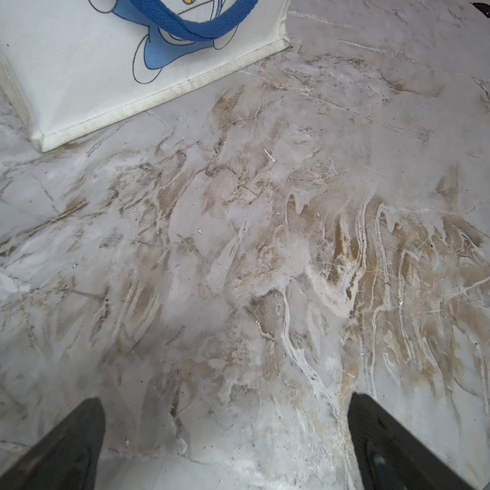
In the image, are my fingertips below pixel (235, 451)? no
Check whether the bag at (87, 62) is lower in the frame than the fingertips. no
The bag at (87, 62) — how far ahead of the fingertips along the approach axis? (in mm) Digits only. 206
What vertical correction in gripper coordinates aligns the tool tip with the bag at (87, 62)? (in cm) up 11.8
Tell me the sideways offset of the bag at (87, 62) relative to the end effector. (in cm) left 11.6
